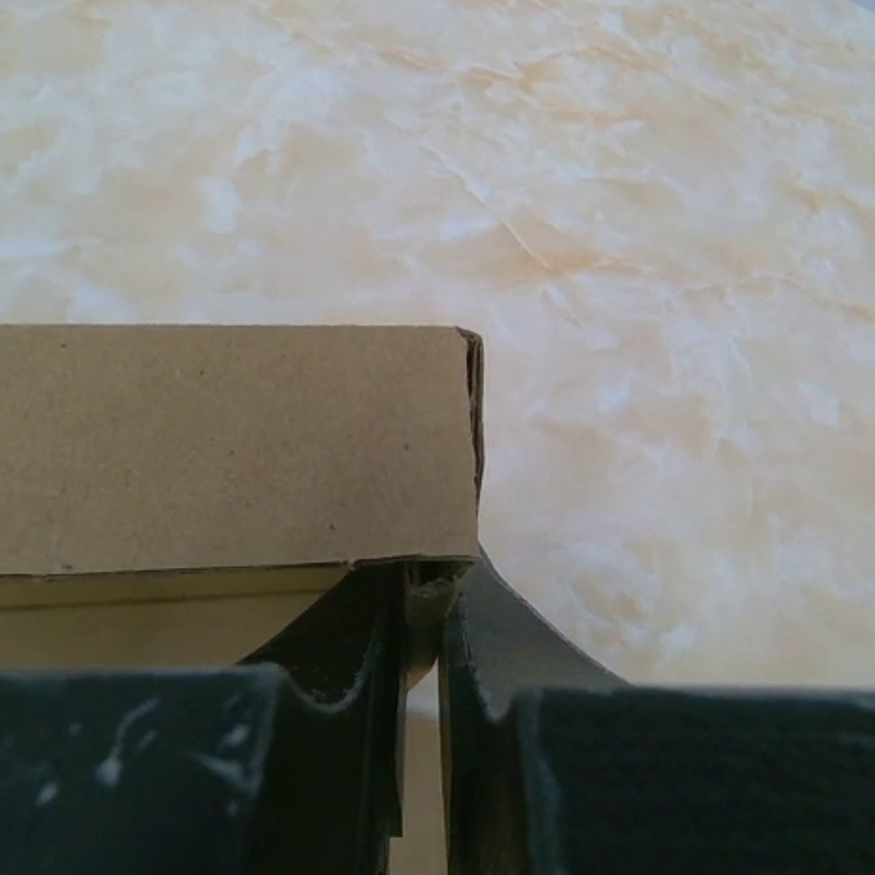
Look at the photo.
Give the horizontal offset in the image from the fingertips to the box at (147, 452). left: 1.3 in
